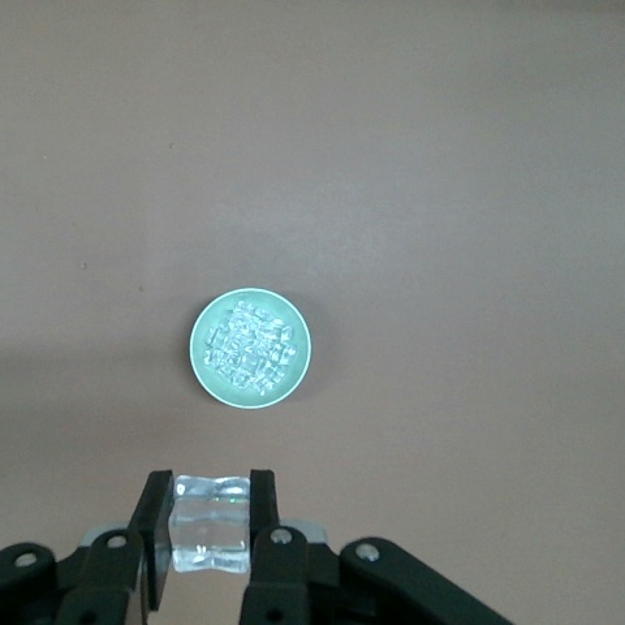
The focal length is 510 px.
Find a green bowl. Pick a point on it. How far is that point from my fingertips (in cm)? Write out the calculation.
Where the fingertips would meet: at (210, 498), depth ≈ 16.4 cm
Green bowl: at (199, 358), depth ≈ 58.0 cm
Forward = object depth - fingertip depth = 58.0 - 16.4 = 41.6 cm
Right of the fingertips ≈ -4.0 cm
Down from the fingertips ≈ -0.9 cm
Total distance = √(forward² + right² + down²) = √(41.6² + (-4.0)² + (-0.9)²) = 41.8 cm
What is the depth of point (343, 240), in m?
0.608
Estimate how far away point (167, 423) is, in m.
0.613
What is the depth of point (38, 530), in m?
0.615
